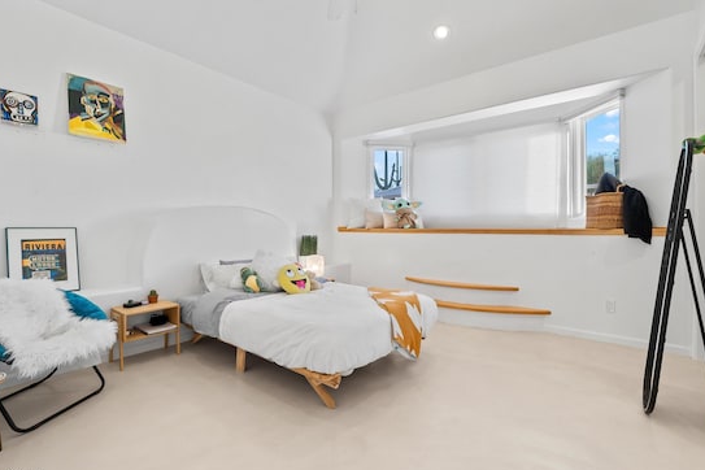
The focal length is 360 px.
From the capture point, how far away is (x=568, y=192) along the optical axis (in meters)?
4.30

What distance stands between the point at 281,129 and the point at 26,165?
259 cm

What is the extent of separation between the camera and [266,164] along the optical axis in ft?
14.2

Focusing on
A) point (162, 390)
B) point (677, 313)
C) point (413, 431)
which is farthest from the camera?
point (677, 313)

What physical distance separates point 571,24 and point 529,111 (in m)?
1.19

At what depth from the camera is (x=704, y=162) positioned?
276cm

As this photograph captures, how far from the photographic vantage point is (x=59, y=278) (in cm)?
270

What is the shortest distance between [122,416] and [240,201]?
96.5 inches

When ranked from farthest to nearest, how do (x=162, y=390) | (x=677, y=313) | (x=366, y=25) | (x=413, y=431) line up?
1. (x=366, y=25)
2. (x=677, y=313)
3. (x=162, y=390)
4. (x=413, y=431)

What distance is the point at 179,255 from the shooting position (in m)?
3.40

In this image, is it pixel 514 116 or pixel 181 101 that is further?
pixel 514 116

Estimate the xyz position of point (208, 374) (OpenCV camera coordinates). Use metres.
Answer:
(-1.07, 1.03, 2.66)

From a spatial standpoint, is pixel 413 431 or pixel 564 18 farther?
pixel 564 18

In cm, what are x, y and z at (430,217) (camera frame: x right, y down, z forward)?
(117, -27, 542)

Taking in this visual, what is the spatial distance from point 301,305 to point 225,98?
259 cm

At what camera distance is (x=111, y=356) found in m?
2.92

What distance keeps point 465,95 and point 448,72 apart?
338 mm

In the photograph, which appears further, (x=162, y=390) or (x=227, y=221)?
(x=227, y=221)

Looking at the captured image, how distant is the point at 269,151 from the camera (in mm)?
4374

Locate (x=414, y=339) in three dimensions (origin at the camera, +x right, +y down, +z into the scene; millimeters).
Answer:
(445, 746, 2592)

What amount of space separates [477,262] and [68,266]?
3887mm

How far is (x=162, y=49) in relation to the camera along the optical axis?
3335 millimetres

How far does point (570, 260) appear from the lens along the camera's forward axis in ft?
11.6
